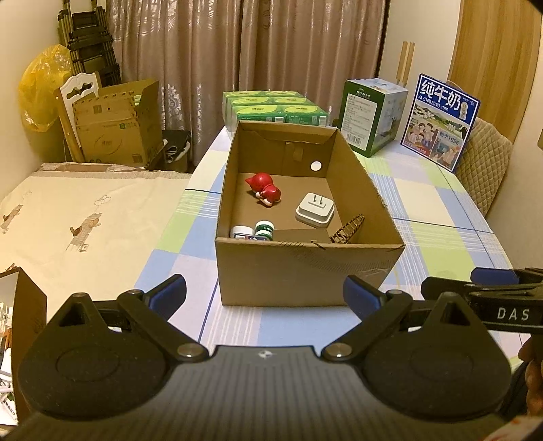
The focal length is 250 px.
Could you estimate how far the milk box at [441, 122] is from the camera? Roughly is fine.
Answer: It's roughly 65cm from the lens.
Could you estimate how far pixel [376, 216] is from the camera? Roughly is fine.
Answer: It's roughly 33cm from the lens.
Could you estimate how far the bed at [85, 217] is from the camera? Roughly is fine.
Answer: It's roughly 80cm from the lens.
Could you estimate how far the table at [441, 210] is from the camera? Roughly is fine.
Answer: It's roughly 54cm from the lens.
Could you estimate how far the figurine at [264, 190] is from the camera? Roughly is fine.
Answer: It's roughly 48cm from the lens.
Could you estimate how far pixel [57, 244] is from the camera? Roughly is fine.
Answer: It's roughly 70cm from the lens.
